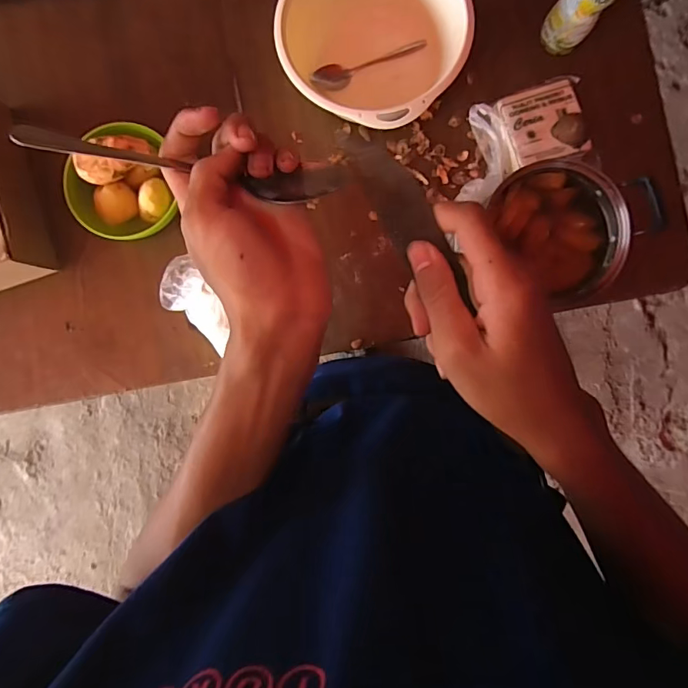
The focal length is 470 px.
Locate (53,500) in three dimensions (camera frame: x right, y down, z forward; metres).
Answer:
(-0.877, 0.465, 1.439)

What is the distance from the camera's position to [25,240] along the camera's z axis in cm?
60.7

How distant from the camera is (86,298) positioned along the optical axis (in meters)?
0.674

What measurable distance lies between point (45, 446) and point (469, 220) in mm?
1578

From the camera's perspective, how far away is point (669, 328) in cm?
142.4

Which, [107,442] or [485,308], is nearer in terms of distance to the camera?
[485,308]

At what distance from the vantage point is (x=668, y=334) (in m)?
1.427

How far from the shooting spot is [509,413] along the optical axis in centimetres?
24.4

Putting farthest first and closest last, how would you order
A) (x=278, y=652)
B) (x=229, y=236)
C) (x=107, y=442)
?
(x=107, y=442) > (x=229, y=236) > (x=278, y=652)

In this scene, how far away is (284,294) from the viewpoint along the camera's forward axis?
23.2 centimetres

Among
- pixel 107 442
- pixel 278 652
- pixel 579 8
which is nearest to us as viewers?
pixel 278 652

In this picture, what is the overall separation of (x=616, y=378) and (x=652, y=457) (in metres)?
0.244

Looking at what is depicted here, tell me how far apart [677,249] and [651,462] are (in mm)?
985

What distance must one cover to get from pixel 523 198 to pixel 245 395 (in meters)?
0.490

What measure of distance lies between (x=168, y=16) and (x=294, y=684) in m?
0.821

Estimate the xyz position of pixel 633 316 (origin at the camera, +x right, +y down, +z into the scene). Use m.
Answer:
(0.868, -0.088, 1.421)

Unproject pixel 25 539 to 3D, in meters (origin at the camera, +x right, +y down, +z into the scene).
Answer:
(-0.964, 0.585, 1.451)

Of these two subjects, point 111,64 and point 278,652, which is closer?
point 278,652

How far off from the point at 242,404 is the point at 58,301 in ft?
1.862

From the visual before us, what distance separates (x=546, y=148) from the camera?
24.78 inches

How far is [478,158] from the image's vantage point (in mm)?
668

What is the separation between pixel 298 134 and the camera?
2.190 ft

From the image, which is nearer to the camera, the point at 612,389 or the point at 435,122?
the point at 435,122
